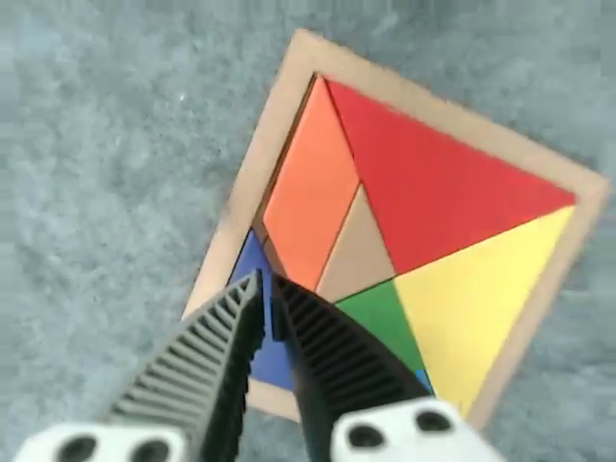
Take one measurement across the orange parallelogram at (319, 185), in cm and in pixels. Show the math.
True size ≈ 2.7 cm
Endpoints: (280, 169), (352, 199)
Size in the image = √((352 - 280)² + (199 - 169)²) = 78 px
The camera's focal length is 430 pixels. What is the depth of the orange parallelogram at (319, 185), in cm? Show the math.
Depth = focal length · true size / size in the image = 430 · 2.7 / 78 = 14.9 cm
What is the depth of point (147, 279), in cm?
15.4
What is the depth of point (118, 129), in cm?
14.4
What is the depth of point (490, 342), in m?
0.165
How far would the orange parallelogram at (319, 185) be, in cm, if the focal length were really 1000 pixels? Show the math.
Depth = focal length · true size / size in the image = 1000 · 2.7 / 78 = 34.6 cm
